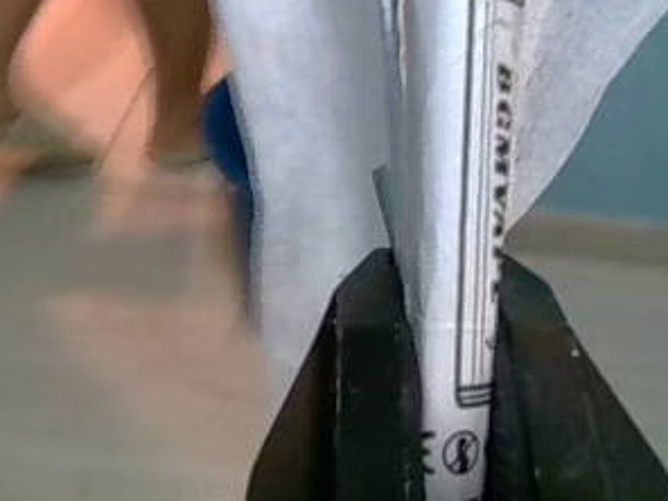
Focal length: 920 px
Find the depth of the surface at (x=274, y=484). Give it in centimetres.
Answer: Looking through the camera, the surface at (x=274, y=484) is about 7.2 centimetres away.
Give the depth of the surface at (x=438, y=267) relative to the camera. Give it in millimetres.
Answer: The surface at (x=438, y=267) is at a depth of 76 millimetres.
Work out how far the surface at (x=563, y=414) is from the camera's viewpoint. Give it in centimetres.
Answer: The distance from the camera to the surface at (x=563, y=414) is 7.4 centimetres.
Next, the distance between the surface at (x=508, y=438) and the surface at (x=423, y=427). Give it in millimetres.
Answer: A straight line from the surface at (x=508, y=438) to the surface at (x=423, y=427) would be 7 millimetres long.
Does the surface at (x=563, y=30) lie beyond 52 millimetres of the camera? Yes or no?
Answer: Yes
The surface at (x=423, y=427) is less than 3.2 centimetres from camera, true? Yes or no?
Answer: No
